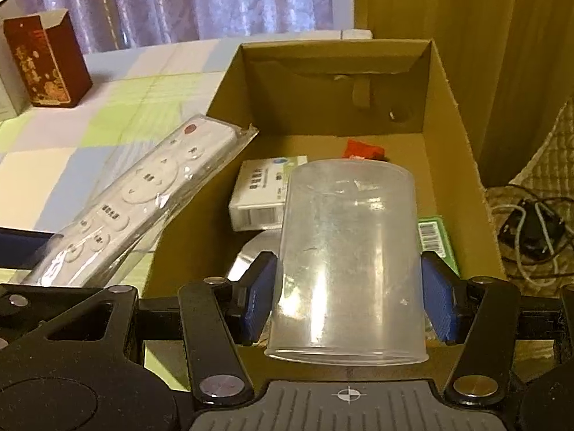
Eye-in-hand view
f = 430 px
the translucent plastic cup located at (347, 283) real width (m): 0.043
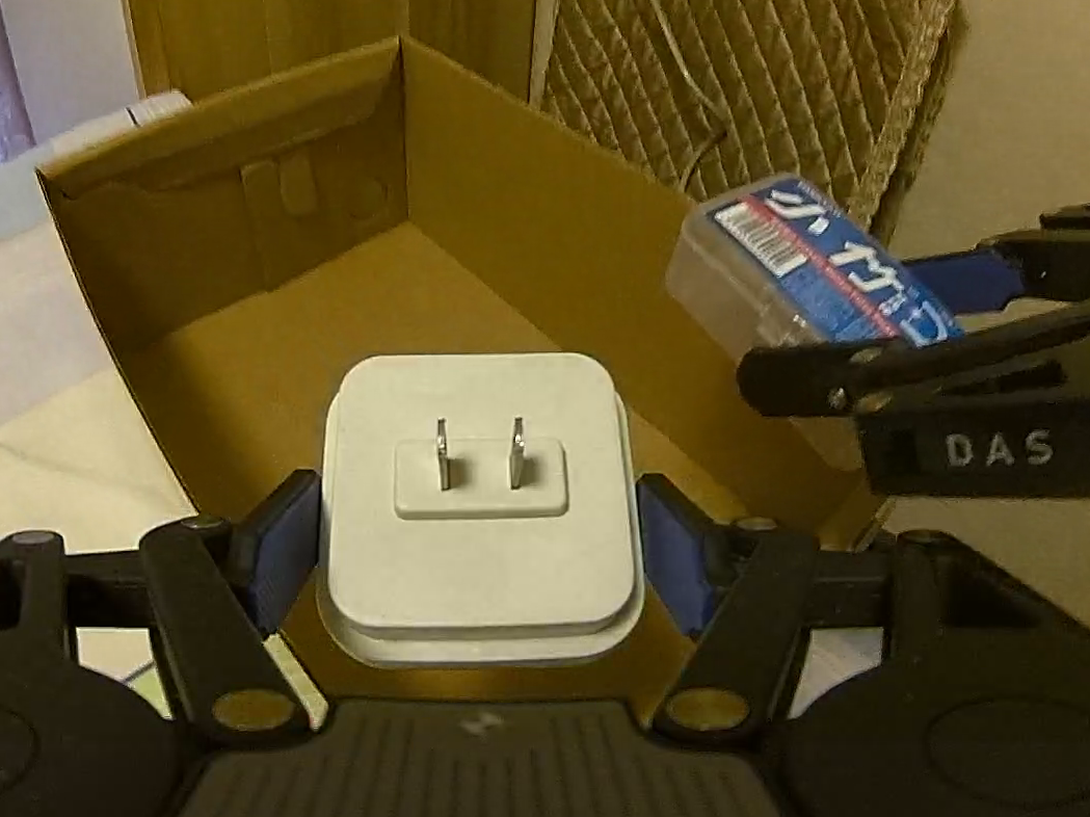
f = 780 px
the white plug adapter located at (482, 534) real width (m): 0.055
